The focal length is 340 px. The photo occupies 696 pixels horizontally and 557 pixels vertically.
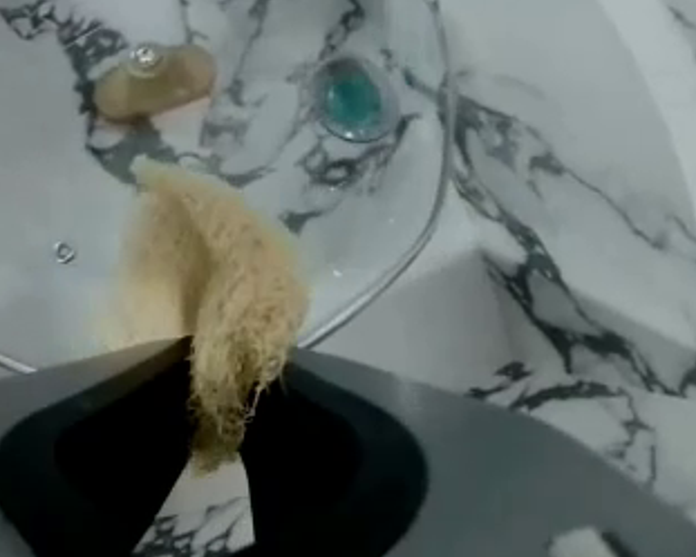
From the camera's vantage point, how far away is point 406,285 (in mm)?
209

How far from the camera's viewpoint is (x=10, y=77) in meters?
0.11

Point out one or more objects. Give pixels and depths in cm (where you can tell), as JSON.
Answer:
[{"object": "teal drain", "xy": [352, 97], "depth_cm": 19.8}, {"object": "marble sink", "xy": [585, 224]}]

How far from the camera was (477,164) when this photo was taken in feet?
0.64

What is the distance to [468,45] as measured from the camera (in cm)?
15.5

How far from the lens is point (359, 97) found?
0.20 meters

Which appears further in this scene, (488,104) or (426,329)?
(426,329)

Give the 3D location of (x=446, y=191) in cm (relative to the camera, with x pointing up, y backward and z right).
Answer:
(5.2, -21.9, 6.4)

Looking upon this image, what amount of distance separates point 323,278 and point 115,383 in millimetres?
132

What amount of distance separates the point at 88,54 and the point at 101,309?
161mm

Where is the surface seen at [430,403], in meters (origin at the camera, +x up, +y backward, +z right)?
(-0.029, -0.083, 0.020)

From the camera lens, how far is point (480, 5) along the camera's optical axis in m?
0.14

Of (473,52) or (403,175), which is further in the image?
(403,175)

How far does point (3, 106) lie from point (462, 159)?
0.959 ft

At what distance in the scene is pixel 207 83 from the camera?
6.43 inches

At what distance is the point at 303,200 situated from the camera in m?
0.19

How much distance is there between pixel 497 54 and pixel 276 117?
12.3cm
